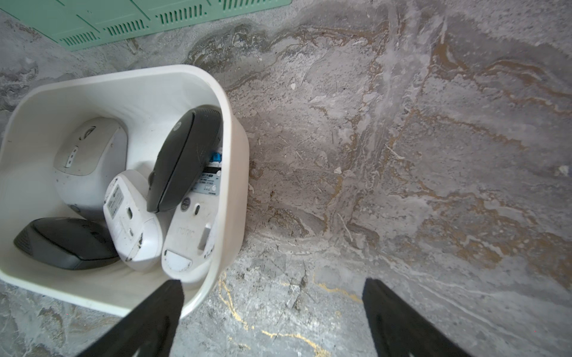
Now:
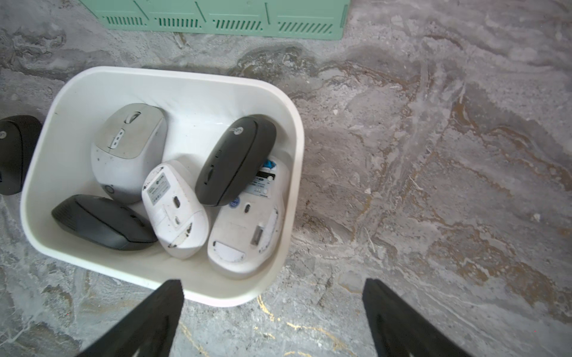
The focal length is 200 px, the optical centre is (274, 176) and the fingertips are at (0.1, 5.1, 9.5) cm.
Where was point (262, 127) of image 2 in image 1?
[200, 117]
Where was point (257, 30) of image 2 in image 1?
[201, 15]
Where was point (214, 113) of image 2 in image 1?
[165, 113]
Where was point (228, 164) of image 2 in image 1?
[166, 164]
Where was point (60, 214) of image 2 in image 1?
[20, 241]
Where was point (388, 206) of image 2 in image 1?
[364, 184]
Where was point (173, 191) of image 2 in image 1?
[126, 201]
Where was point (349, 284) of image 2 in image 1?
[326, 282]
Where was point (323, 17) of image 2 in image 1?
out of view
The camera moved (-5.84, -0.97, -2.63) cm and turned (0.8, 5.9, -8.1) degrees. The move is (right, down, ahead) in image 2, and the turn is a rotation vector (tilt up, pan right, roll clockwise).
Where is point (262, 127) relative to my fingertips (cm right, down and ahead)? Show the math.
In image 1: (200, 117)
Lens distortion: small
Without the rotation = (200, 117) rotated by (-0.8, -5.9, 8.1) degrees = (185, 106)
Shift in x = 185 - 262 = -77 px
Pixels from centre = 185 - 274 = -89 px
Depth = (focal length × move right - pixels from centre × move ahead) / shift = (200 × (-5.84) - (-89) × (-2.63)) / (-77) = (-1168 - 234.07) / (-77) = -1402.07 / (-77) = 18.2 cm
Right of the camera ≈ -1.1 cm
Down from the camera ≈ -4.1 cm
Offset = (right, down, depth) - fingertips = (-1.1, -4.1, 18.2) - (0.1, 5.1, 9.5) = (-1.2, -9.2, 8.7) cm
Between the fingers? no
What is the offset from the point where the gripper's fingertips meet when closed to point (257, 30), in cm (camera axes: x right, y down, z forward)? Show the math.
In image 1: (201, 15)
Lens distortion: small
Without the rotation = (201, 15) rotated by (-0.8, -5.9, 8.1) degrees = (202, 3)
Shift in x = 202 - 257 = -55 px
Pixels from centre = 202 - 274 = -72 px
Depth = (focal length × move right - pixels from centre × move ahead) / shift = (200 × (-5.84) - (-72) × (-2.63)) / (-55) = (-1168 - 189.36) / (-55) = -1357.36 / (-55) = 24.7 cm
Right of the camera ≈ -2.1 cm
Down from the camera ≈ -16.8 cm
Offset = (right, down, depth) - fingertips = (-2.1, -16.8, 24.7) - (0.1, 5.1, 9.5) = (-2.2, -21.9, 15.2) cm
Between the fingers? no
